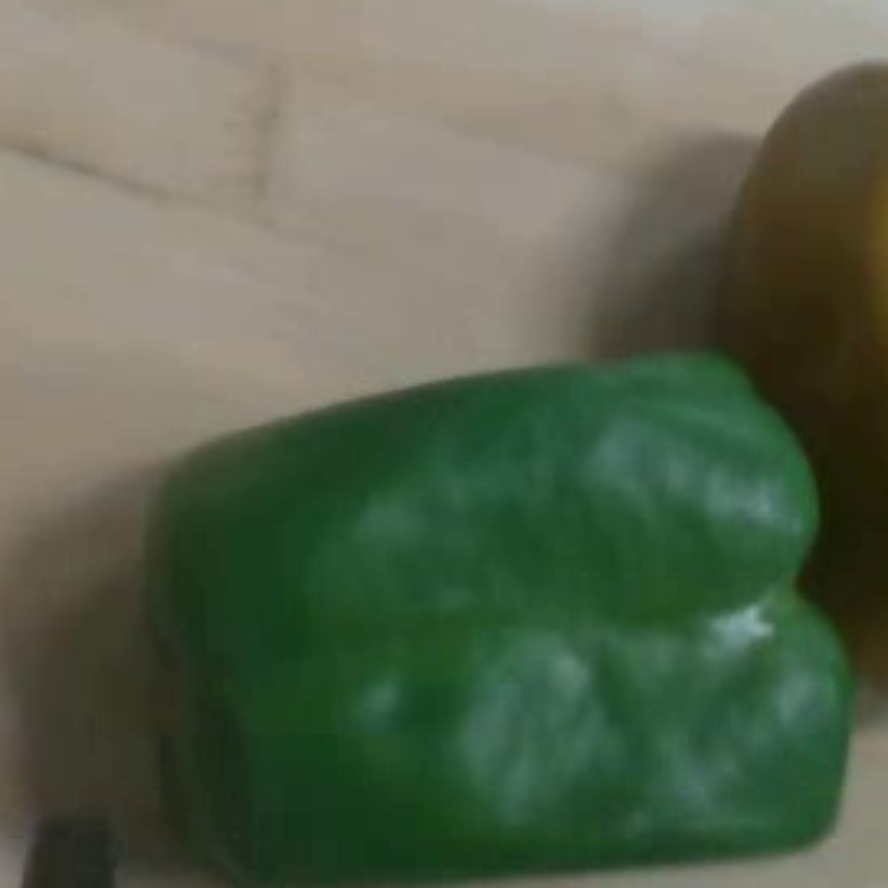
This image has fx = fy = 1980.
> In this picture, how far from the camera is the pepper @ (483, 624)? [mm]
224 mm.
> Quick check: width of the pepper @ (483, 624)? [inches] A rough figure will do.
3 in.
